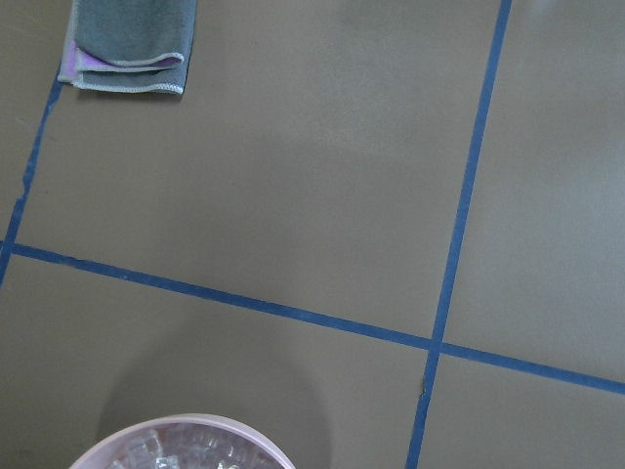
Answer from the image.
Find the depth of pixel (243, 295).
41.3cm

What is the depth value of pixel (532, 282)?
41.6cm

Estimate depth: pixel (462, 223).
42.1cm

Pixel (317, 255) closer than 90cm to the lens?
yes

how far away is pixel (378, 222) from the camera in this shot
42.1cm

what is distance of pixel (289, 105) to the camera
43.2cm

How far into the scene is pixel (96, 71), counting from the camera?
42.4cm

